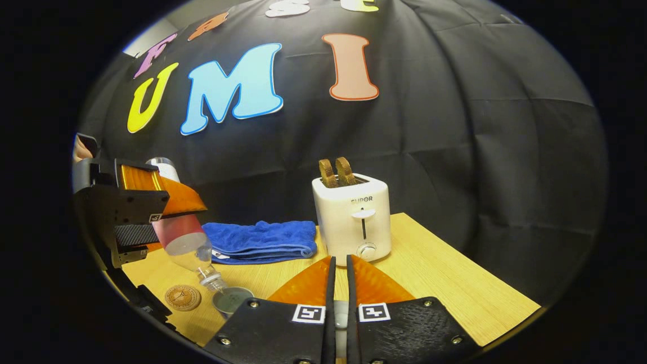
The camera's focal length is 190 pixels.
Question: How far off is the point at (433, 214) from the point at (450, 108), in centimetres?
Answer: 37.9

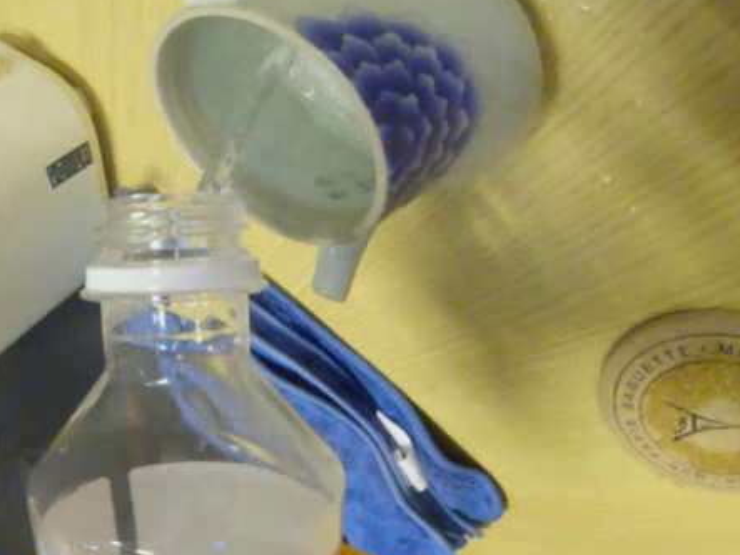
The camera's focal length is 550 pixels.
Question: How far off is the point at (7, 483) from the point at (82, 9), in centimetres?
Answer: 38.7

